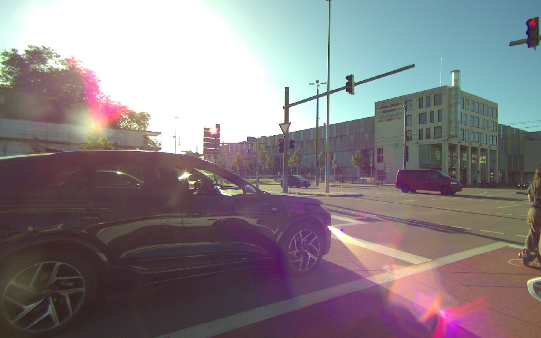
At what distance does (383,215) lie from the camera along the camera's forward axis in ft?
30.0

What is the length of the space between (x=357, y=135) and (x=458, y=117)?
23998mm

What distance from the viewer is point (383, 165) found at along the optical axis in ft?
221

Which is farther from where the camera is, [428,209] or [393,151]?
[393,151]

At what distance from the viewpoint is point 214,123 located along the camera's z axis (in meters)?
33.2

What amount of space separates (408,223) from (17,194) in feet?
27.4

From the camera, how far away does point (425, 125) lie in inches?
2490

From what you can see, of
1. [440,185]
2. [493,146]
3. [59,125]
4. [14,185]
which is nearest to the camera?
[14,185]

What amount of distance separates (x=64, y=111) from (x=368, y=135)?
68.4 meters

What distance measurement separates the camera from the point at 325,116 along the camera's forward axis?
1978 cm

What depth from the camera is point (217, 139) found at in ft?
109

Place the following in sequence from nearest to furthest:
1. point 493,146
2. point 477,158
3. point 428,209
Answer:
point 428,209 < point 477,158 < point 493,146

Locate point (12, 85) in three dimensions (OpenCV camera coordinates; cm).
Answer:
(-4606, -1454, 4913)

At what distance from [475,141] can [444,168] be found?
52.4 ft

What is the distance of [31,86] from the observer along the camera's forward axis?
46.2 m

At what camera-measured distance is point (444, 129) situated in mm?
60157

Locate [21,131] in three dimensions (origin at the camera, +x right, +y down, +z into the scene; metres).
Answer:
(-34.06, -5.23, 37.68)

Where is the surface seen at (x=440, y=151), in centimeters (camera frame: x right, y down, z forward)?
(3666, -408, 6051)

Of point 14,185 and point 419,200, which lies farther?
point 419,200

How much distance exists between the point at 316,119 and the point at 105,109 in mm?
37506

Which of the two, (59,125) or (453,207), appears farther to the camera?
(59,125)

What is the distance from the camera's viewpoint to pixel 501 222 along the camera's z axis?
8367 mm

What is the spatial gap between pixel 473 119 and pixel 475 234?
7591 cm
